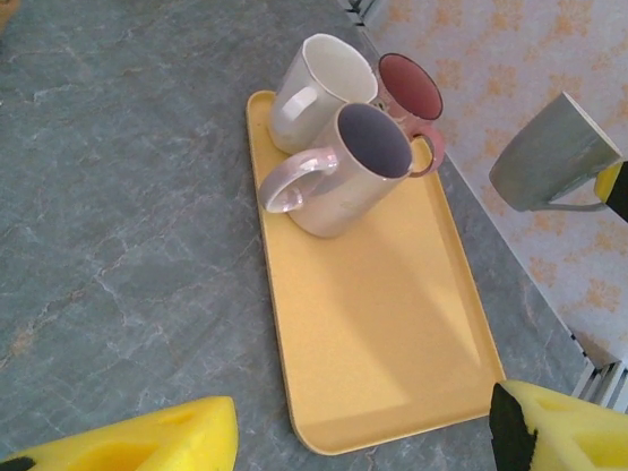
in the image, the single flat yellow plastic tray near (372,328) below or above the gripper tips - above
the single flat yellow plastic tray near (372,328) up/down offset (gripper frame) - down 20.3 centimeters
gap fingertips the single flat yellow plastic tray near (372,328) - 35.8 centimeters
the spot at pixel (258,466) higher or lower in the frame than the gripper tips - lower
